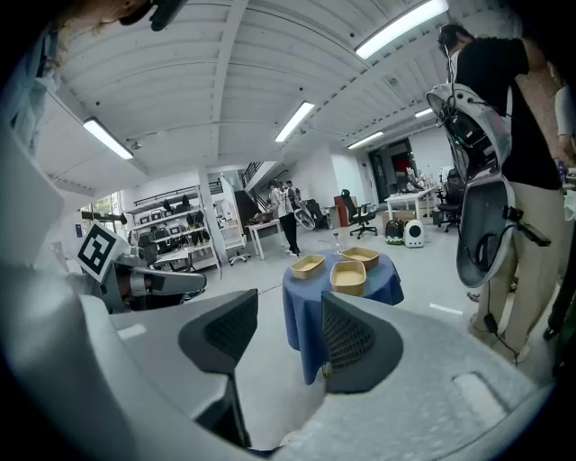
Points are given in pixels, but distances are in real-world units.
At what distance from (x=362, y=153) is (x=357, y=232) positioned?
360.6 centimetres

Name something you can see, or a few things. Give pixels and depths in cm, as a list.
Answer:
- table (310, 316): 42.0 cm

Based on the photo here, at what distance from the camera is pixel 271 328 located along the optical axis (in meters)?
1.034

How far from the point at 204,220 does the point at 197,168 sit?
145.3cm

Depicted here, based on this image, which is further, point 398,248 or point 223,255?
point 223,255

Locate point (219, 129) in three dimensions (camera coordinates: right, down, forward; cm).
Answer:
(-136.0, -189.1, 218.3)

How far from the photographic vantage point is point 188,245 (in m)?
2.485

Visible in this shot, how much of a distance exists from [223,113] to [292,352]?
10.601 ft

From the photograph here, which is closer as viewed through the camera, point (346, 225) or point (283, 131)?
point (283, 131)

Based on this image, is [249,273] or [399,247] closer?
[399,247]

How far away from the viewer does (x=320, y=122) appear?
2.632m

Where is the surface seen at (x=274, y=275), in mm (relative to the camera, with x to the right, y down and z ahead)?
(-210, 777, 2052)

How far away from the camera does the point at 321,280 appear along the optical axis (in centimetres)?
50.7

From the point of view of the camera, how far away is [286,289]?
0.519 meters

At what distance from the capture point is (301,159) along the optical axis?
4.893 metres

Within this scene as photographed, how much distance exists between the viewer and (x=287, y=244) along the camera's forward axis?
355.3cm

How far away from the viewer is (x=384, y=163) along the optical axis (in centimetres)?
449.1

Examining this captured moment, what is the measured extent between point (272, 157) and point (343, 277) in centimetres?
412.0
